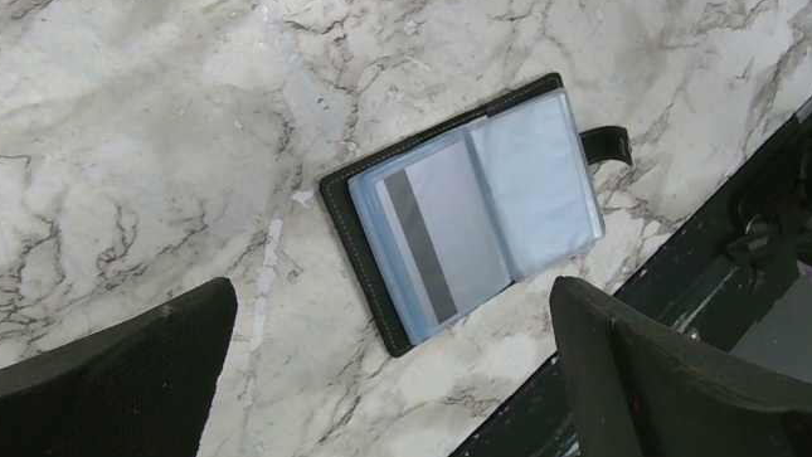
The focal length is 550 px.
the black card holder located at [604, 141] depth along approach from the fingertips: 16 centimeters
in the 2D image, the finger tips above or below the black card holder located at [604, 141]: below
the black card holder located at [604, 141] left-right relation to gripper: right
